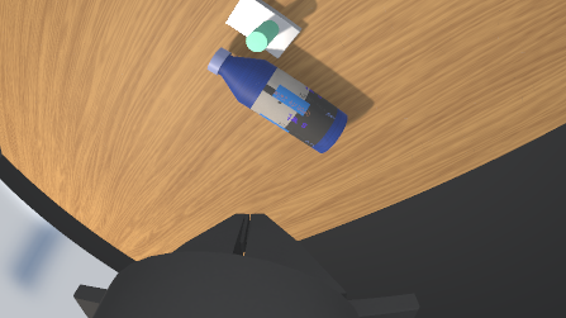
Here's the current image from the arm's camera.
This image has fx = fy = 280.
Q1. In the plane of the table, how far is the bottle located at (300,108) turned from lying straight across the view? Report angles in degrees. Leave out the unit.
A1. 31

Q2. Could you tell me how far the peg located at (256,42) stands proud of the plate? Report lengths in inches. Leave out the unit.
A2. 1.8

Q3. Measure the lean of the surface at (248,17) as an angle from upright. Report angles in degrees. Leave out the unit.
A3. 90

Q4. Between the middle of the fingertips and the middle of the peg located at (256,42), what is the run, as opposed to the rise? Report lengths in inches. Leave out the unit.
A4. 2.2

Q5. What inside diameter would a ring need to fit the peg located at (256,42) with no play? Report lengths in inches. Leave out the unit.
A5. 0.8

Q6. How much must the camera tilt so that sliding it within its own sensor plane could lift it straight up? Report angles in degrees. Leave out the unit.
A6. 46

